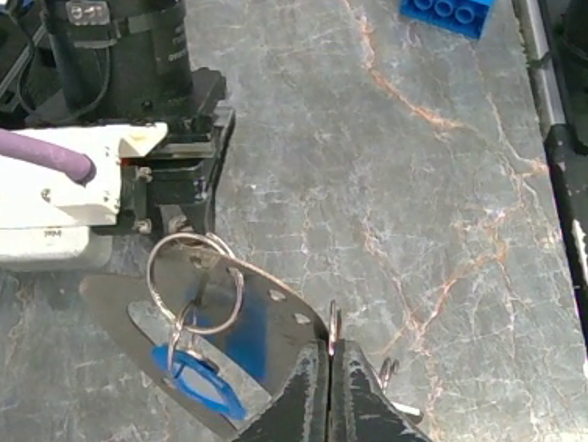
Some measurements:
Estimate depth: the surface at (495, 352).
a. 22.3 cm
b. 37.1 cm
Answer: b.
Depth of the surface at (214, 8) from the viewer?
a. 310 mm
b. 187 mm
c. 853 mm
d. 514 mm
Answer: d.
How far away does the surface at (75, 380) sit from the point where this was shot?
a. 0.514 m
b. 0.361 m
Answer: b.
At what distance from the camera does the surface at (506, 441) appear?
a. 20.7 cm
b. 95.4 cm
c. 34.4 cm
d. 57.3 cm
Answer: c.
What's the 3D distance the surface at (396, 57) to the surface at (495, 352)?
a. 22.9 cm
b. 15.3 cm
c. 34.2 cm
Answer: a.
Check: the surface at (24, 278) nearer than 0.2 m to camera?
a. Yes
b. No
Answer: b.
